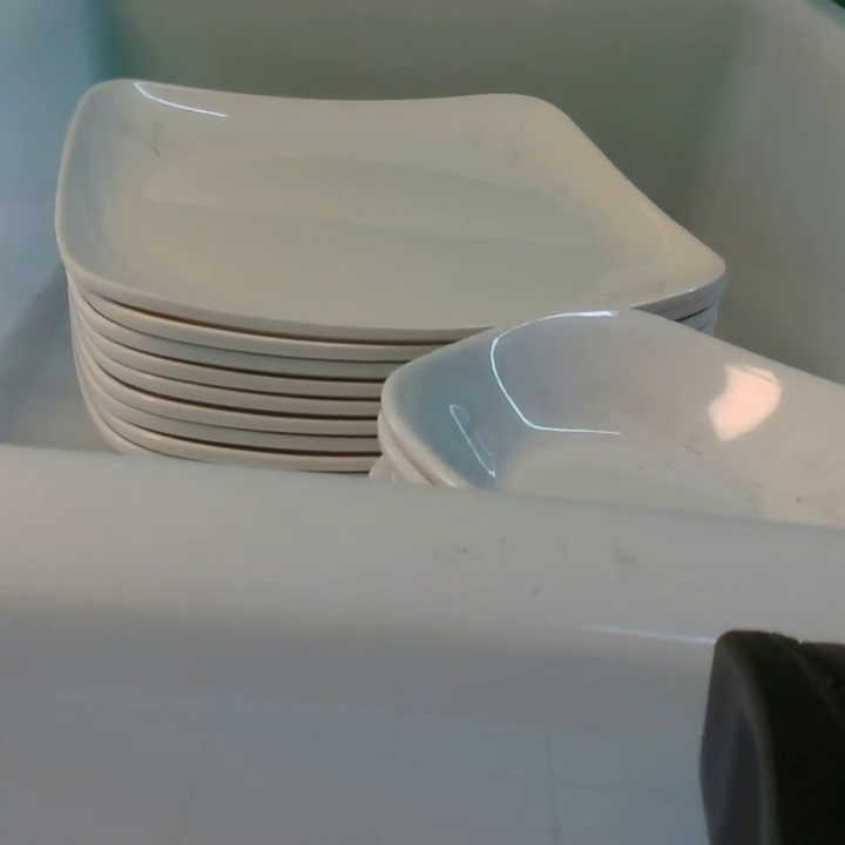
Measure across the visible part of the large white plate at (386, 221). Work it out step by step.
Physical span ≈ 23.3 cm
Edges: (58, 203), (683, 228)
Span in the image = sqrt((683 - 58)^2 + (228 - 203)^2) = 625 px
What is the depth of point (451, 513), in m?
0.139
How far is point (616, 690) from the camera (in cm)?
12.8
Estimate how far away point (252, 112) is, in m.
0.495
